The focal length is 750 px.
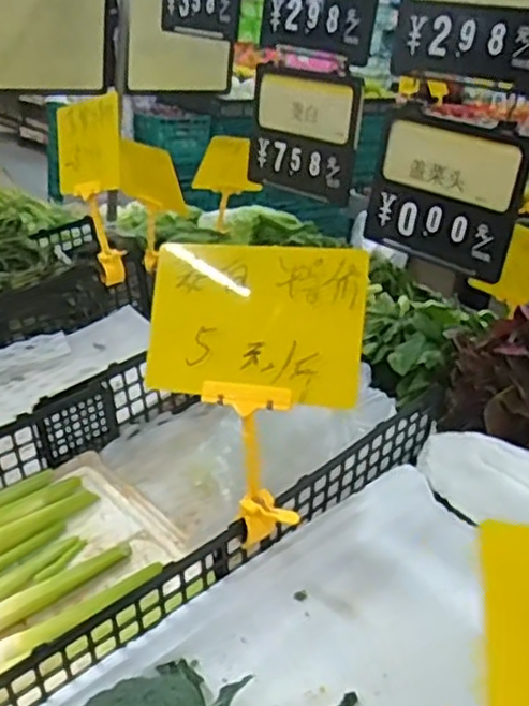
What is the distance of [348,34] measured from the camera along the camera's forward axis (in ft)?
3.824

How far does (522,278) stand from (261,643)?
1127 mm

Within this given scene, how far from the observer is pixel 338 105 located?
1.202 meters

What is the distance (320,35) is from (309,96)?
92 mm

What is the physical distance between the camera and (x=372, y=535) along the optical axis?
829 mm

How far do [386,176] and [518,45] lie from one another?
0.832ft

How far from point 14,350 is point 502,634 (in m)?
1.043

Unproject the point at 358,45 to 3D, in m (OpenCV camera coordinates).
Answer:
(0.143, -0.467, 1.153)

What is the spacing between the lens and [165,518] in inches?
34.44

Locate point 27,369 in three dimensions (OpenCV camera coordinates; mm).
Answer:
(-379, 27, 1201)

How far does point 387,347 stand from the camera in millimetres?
1209

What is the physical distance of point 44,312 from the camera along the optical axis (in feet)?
4.200

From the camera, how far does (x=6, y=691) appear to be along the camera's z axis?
60.2 centimetres

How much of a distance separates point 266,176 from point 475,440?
62.8 cm

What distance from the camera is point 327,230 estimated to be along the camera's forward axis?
227.0cm

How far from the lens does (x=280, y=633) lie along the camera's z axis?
28.58 inches

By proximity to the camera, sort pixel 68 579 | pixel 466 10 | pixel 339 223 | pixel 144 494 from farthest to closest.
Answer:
pixel 339 223 → pixel 466 10 → pixel 144 494 → pixel 68 579

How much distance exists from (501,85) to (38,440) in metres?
0.739

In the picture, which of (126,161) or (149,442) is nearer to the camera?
(149,442)

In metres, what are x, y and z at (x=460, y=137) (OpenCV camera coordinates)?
(0.269, -0.294, 1.038)

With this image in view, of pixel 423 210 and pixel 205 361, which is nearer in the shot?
pixel 205 361

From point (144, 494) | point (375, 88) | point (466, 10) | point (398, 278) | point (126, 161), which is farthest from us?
point (398, 278)

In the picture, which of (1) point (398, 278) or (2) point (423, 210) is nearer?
(2) point (423, 210)
